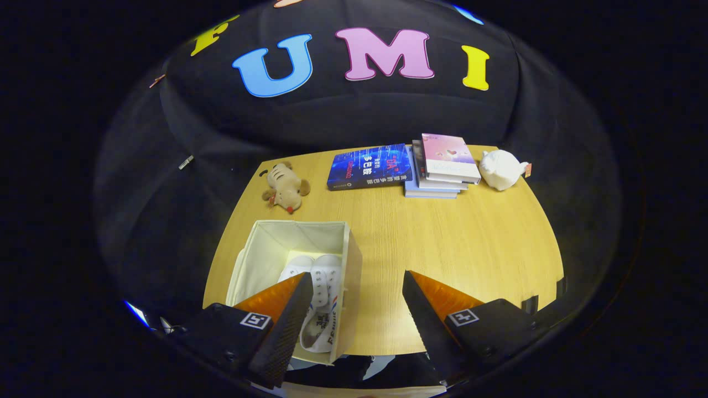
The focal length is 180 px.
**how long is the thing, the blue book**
~272 mm

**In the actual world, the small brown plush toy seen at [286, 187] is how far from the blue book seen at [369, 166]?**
~279 mm

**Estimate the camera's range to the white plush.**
~423 mm

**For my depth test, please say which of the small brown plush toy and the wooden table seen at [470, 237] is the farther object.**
the small brown plush toy

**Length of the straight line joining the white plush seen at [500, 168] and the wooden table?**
~269 mm

